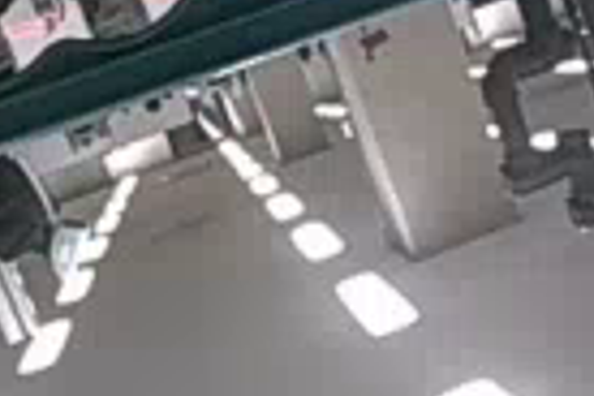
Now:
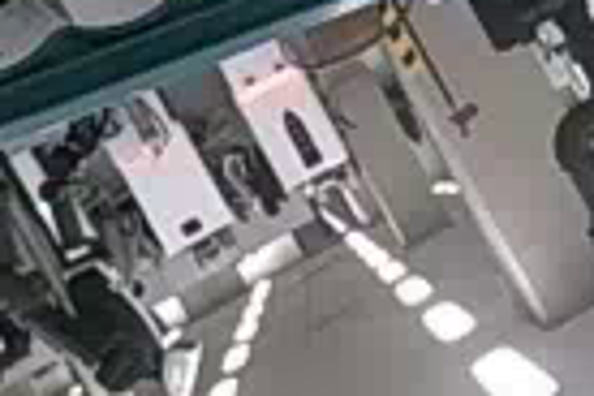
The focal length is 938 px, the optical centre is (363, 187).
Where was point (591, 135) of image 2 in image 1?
[520, 77]
